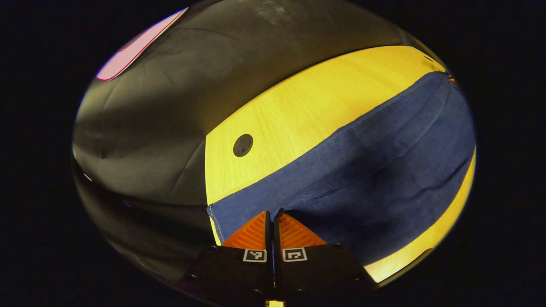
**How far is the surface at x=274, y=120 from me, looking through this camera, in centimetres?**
Approximately 24.1 centimetres.

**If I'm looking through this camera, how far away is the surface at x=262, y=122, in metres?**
Estimated at 0.256 metres.

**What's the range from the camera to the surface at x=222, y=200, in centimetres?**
Around 22.4 centimetres.

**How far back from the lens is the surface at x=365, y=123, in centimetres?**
I'd estimate 13.9 centimetres.

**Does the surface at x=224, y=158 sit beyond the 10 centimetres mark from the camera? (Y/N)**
Y

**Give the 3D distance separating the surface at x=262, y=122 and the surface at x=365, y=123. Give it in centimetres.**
18.3 centimetres

